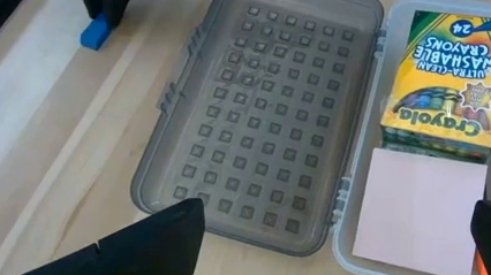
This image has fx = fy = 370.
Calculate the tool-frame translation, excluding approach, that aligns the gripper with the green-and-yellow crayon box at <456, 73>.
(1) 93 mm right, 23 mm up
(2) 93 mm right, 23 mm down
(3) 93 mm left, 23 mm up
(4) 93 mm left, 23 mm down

1

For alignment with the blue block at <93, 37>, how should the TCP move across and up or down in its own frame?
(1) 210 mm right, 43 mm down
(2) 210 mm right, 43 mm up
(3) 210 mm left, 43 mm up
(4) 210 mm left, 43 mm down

3

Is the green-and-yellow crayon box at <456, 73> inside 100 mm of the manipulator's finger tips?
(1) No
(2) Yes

1

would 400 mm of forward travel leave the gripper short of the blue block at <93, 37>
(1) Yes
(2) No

2

